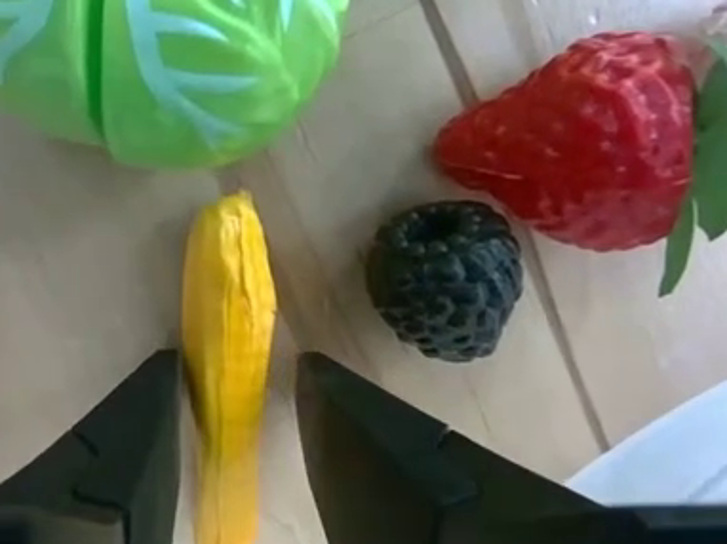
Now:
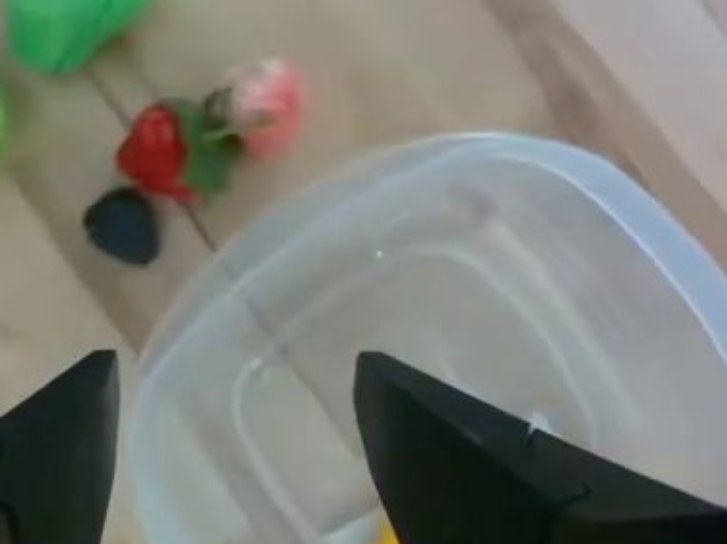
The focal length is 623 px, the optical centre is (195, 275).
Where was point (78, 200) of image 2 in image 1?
[327, 209]
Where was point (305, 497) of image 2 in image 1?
out of view
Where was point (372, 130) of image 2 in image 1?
out of view
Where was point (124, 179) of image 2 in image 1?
[425, 182]
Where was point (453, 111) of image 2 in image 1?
out of view
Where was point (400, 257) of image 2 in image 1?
out of view
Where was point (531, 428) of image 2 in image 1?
on the gripper
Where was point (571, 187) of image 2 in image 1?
out of view
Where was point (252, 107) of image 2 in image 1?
out of view
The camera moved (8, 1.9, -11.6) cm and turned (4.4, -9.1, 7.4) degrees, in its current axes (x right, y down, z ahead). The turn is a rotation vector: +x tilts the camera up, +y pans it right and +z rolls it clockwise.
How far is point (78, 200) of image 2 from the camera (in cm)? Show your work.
Match in image 1: (327, 209)
Lens distortion: small
With the camera's turn undone = (327, 209) rotated by (-4.4, 9.1, -7.4) degrees = (426, 231)
Parallax in x = 426 - 78 = 348 px
Pixels from centre = 426 - 195 = 231 px
Depth = (focal length * move right - pixels from centre * move ahead) / parallax = (623 * 8 - 231 * (-11.6)) / 348 = (4984 - (-2679.6)) / 348 = 7663.6 / 348 = 22.0 cm
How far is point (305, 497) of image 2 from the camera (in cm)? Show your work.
Match in image 1: out of view, so can't triangulate
Estimated depth ~ 22.4 cm
